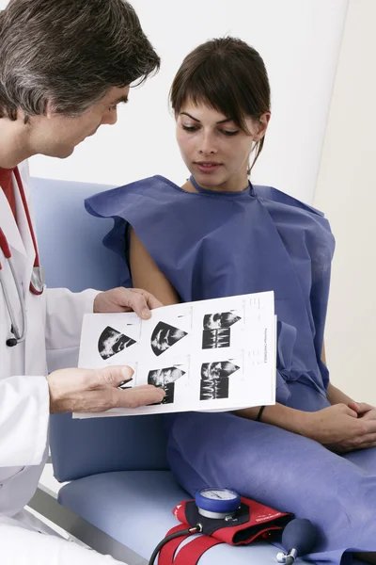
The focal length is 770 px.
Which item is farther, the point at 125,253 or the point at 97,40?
the point at 125,253

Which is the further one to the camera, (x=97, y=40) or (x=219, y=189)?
(x=219, y=189)

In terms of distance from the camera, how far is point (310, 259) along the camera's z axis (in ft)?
6.15

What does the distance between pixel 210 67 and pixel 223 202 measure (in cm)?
31

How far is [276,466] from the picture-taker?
136 centimetres

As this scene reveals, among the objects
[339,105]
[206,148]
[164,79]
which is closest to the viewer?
[206,148]

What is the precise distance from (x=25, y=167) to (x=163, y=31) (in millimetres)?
1707

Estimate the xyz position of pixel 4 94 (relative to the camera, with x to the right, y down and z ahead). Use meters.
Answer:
(-0.28, -0.29, 1.18)

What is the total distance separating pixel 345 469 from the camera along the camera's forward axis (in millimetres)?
1324

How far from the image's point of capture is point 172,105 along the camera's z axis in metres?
1.75

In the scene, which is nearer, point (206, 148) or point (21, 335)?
point (21, 335)

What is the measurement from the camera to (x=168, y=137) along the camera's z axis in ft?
10.0

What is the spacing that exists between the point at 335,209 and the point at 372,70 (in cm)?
64

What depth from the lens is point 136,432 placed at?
1698mm

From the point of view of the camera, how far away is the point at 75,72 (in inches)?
46.1

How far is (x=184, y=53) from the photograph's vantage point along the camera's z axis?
3076 millimetres

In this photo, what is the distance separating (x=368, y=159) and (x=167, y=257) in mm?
2049

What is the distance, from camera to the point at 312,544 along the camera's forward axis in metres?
1.26

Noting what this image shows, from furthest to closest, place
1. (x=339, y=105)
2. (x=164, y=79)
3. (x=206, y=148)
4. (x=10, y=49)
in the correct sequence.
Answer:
(x=339, y=105) > (x=164, y=79) > (x=206, y=148) > (x=10, y=49)

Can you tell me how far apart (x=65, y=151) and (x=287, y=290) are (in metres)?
0.68

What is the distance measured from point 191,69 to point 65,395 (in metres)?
0.86

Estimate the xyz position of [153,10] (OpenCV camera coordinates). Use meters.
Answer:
(-0.13, -1.04, 2.97)

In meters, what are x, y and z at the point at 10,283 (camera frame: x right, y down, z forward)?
(-0.29, 0.00, 1.25)
